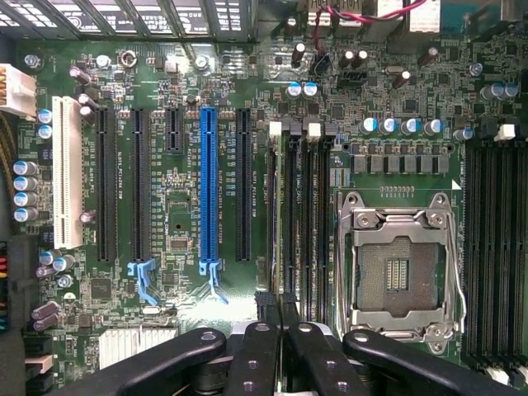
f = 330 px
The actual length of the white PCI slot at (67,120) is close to 3 inches.
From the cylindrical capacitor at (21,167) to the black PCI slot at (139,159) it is 3 inches.
